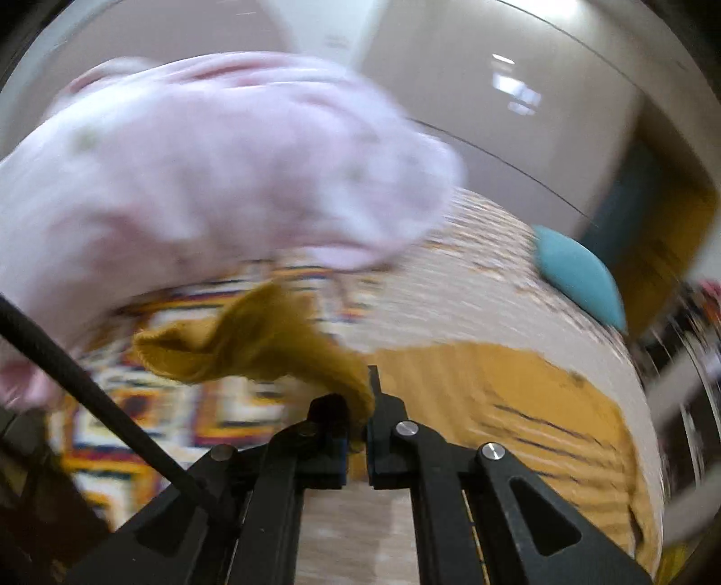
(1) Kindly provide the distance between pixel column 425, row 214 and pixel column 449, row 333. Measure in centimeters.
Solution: 28 cm
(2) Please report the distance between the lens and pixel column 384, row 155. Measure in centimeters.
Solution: 39 cm
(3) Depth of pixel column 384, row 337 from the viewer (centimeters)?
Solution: 36 cm
